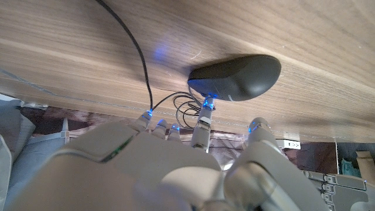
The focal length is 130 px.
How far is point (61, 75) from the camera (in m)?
0.23
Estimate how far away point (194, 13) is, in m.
0.10
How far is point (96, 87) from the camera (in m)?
0.28
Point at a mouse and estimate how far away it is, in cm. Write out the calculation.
Pixel: (235, 77)
Endpoints: (230, 59), (240, 100)
Apparent size = sqrt((240 - 230)^2 + (100 - 59)^2) = 42 px
True size: about 4.3 cm
Distance = focal length * true size / apparent size = 130 * 4.3 / 42 = 13.3 cm
